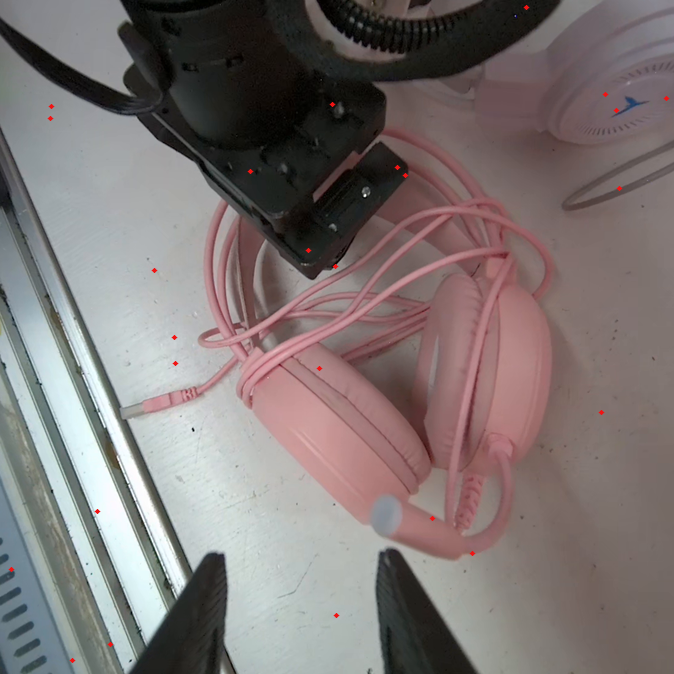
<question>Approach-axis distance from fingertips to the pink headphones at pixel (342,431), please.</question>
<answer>8.4 cm.</answer>
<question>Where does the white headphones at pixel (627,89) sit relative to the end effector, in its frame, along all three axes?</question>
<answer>18.7 cm right, then 10.0 cm up, then 20.2 cm forward.</answer>
